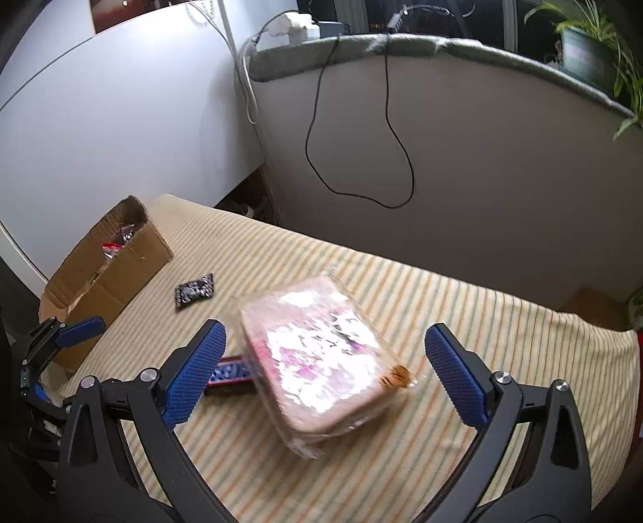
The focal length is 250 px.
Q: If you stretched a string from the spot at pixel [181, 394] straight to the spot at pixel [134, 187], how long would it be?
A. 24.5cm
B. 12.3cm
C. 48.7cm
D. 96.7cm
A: C
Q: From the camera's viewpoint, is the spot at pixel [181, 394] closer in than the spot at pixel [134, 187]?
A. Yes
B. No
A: A
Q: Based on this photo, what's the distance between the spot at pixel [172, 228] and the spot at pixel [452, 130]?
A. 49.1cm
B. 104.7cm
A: A
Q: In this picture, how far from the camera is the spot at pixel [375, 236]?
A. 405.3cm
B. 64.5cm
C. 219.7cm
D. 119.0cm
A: B
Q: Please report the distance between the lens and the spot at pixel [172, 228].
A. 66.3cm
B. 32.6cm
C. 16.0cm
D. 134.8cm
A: B
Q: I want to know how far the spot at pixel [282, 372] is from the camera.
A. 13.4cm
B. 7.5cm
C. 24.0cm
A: A
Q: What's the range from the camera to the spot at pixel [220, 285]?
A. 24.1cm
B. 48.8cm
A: A
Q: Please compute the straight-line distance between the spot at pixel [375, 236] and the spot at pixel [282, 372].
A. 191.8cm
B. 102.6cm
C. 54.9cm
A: C
